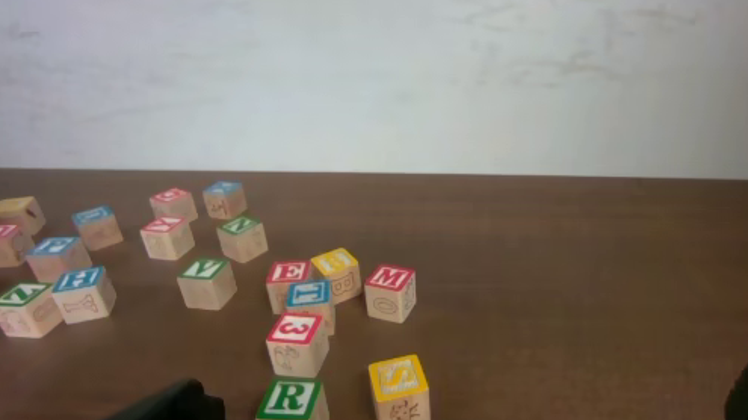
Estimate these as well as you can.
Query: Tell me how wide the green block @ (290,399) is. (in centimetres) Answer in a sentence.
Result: To fit around the green block @ (290,399), the fingers should spread 3 centimetres.
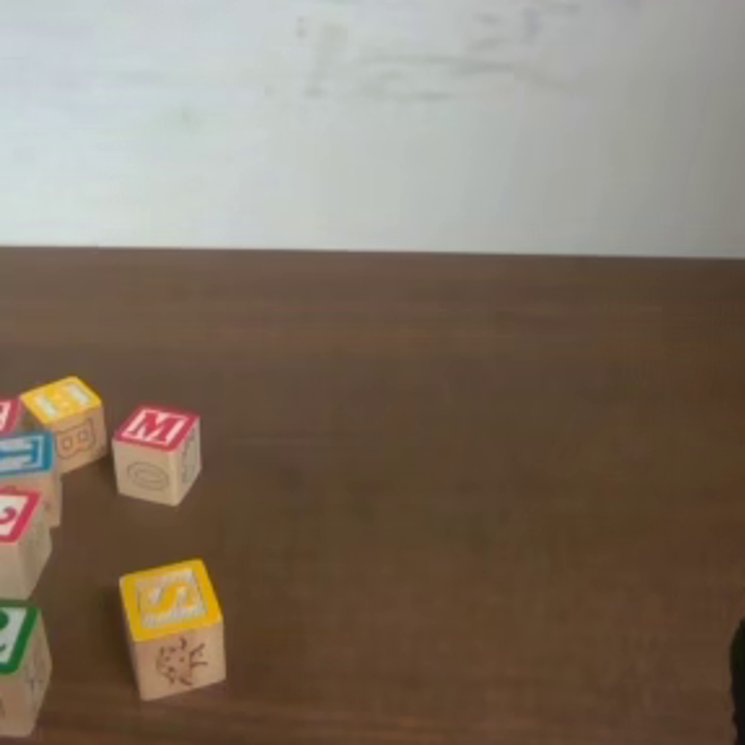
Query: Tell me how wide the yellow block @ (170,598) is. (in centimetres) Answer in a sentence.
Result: To fit around the yellow block @ (170,598), the fingers should spread 3 centimetres.
